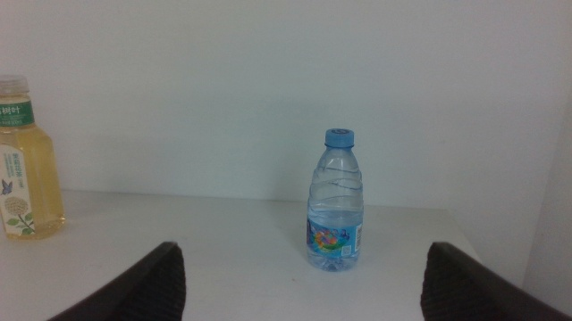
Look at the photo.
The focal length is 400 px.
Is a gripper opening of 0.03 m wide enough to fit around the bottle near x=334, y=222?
No
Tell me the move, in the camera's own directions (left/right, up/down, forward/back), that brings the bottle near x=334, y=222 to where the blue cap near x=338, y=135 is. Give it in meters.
0.001 right, 0.098 up, 0.021 back
